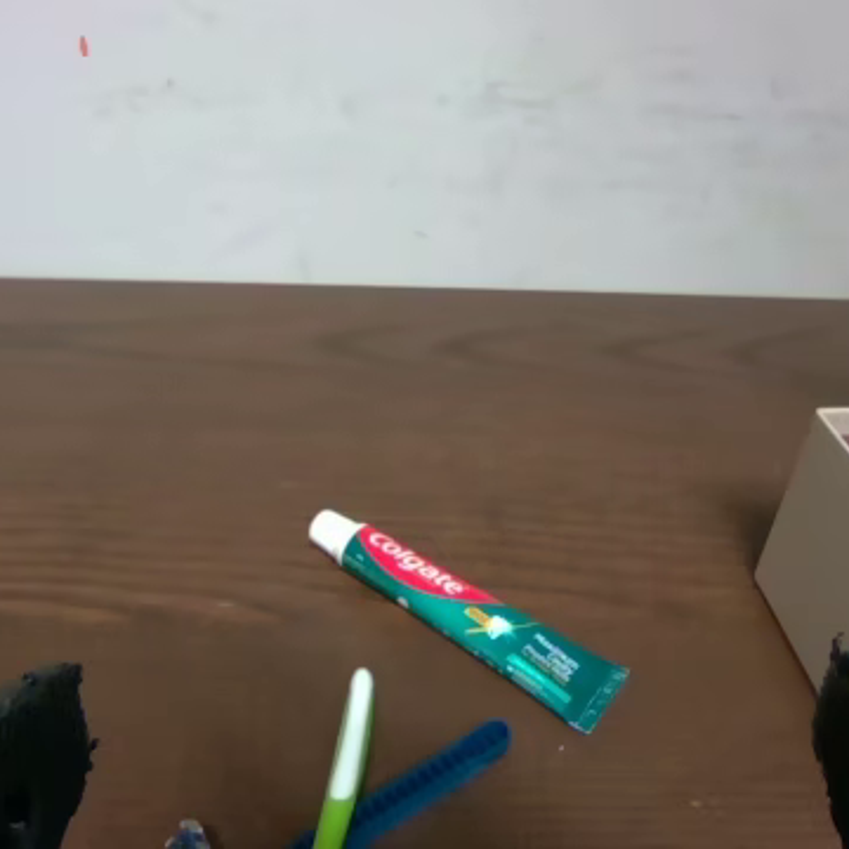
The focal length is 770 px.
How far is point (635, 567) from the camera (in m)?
0.352
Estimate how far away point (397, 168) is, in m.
0.556
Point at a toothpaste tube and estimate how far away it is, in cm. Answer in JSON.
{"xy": [534, 656], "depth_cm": 28.9}
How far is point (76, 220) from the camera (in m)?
0.565
